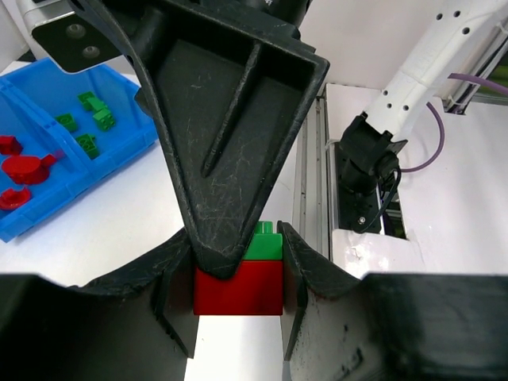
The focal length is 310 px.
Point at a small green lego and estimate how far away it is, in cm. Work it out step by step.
Position in the image: (66, 118)
Edges: (61, 115), (76, 130)
Size in the image = √((76 - 61)² + (130 - 115)²) = 21 px
Physical size ≈ 4.4 cm
Distance = focal length × physical size / size in the image = 310 × 4.4 / 21 = 65.0 cm
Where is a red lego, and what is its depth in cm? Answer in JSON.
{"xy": [252, 293], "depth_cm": 11.7}
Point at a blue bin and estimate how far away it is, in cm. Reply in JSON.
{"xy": [37, 93], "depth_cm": 58.3}
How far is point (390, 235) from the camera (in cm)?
53.0
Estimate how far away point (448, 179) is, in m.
0.60
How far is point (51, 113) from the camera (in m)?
0.62
